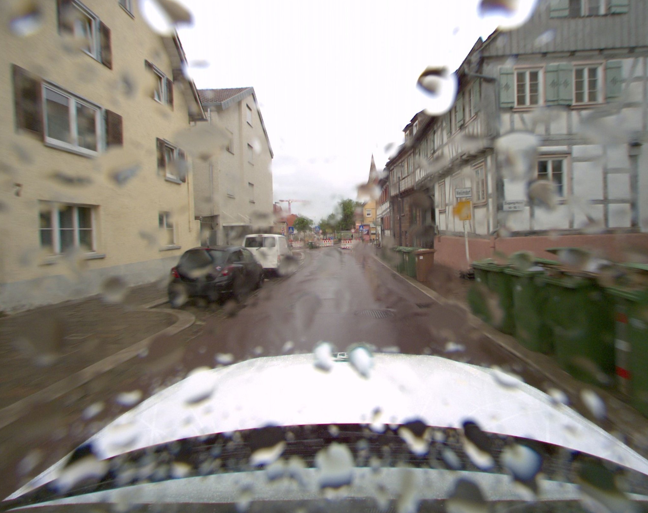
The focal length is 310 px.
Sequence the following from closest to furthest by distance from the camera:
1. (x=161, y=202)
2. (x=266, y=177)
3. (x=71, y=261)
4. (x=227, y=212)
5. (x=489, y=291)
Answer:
(x=489, y=291) → (x=71, y=261) → (x=161, y=202) → (x=227, y=212) → (x=266, y=177)

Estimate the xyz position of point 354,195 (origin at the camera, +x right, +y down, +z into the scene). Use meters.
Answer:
(4.03, -7.60, 38.44)

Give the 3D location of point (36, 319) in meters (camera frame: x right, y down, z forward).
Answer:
(-6.54, 1.38, 7.59)

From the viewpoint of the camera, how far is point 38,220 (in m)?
7.54

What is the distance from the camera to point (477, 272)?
5.37 meters

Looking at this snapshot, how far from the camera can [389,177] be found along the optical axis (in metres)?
26.0

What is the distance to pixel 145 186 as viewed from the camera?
37.2 feet

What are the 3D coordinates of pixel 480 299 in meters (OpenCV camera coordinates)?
(2.80, 0.74, 5.41)

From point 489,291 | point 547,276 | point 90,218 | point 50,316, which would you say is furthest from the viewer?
point 90,218

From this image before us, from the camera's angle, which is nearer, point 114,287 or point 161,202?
point 114,287

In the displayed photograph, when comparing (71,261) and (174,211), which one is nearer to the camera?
(71,261)

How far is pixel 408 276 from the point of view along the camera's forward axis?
11.7 meters

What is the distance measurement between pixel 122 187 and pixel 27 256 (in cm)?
358

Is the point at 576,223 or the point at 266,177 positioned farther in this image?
the point at 266,177

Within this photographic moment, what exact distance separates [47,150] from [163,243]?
5.60 m

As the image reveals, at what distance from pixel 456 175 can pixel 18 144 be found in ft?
43.5

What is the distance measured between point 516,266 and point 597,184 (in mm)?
7465

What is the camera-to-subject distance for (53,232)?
8178 millimetres

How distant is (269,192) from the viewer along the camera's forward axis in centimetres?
2840

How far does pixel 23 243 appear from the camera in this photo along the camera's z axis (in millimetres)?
7270

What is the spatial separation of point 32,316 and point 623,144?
15779mm

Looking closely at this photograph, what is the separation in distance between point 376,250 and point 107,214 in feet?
84.8

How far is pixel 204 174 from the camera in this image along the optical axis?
17674mm
